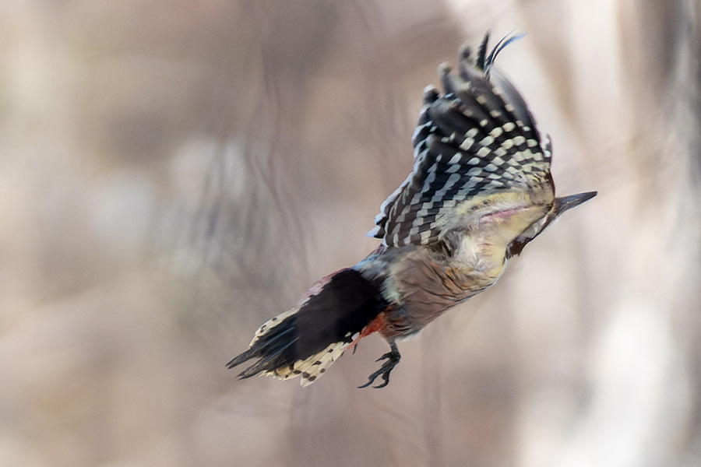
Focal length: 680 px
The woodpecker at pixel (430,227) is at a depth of 393 mm.
